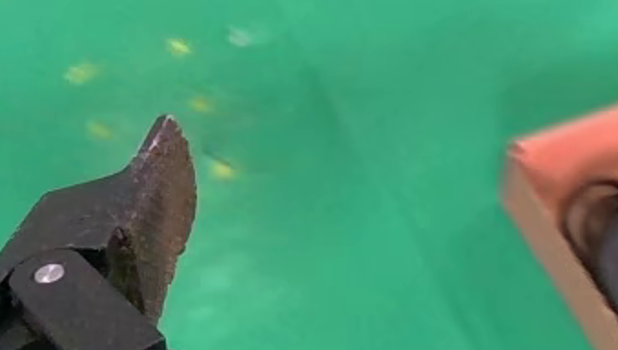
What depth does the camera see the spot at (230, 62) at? 54.6cm
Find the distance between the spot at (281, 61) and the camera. 54.5cm
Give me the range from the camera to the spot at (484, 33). 56.0cm
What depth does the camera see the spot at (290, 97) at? 52.2cm
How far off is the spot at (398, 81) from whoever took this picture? 53.0cm
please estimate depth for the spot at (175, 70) 54.2cm
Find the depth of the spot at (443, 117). 50.7cm
